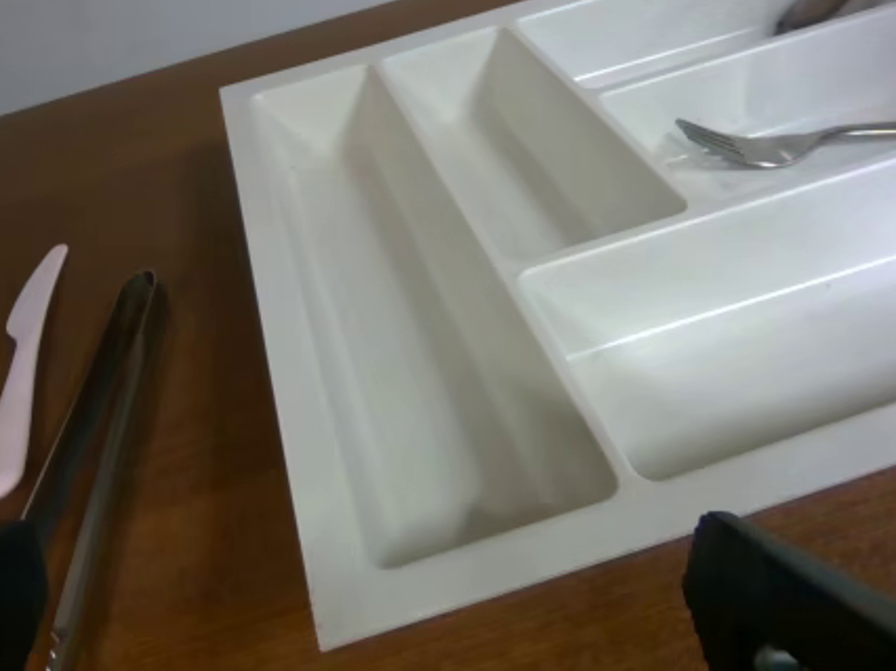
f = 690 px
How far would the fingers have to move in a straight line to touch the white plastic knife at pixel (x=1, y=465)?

That's about 10.0 in.

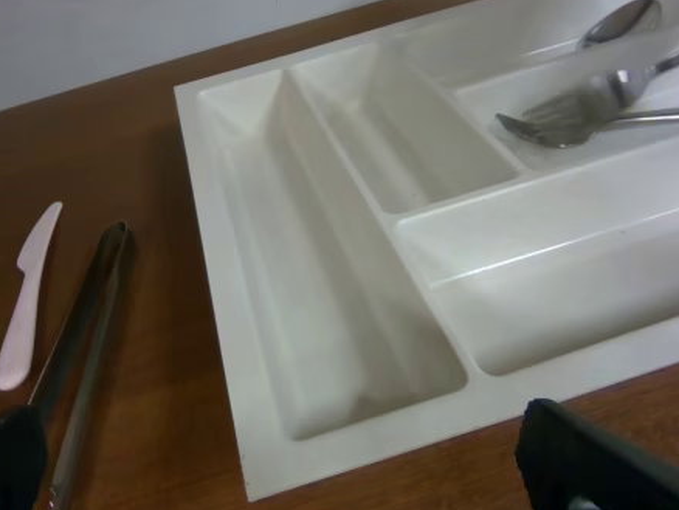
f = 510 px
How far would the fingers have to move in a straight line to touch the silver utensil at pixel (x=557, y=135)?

That's about 13.1 in.

